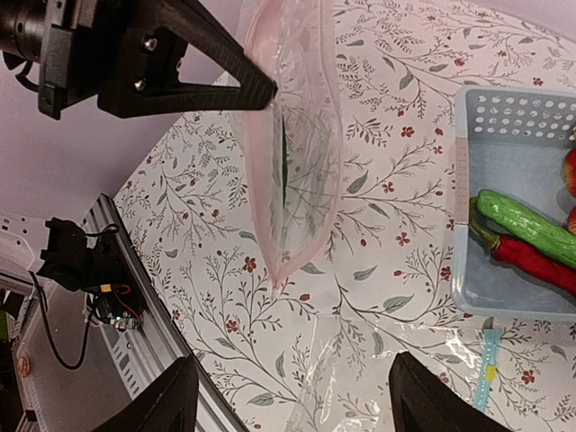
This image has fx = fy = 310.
range to the red chili located at 540,261 = 8 inches
the red chili located at 540,261 lateral side = Right
